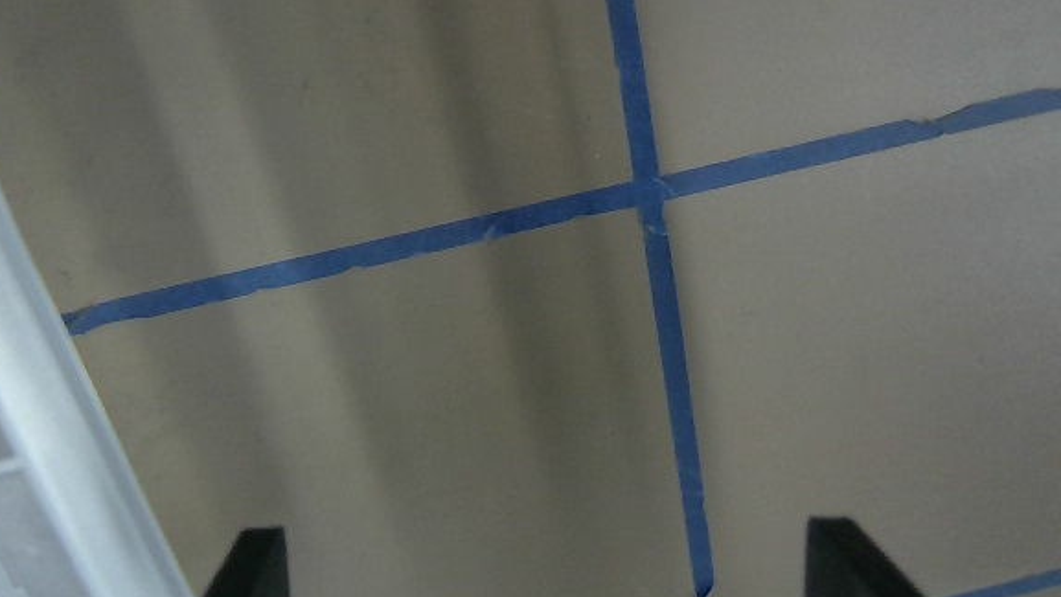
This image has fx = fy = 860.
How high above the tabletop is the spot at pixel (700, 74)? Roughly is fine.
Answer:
approximately 0 in
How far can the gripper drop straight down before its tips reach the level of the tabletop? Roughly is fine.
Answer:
approximately 7 in
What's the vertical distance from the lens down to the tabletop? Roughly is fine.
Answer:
approximately 12 in
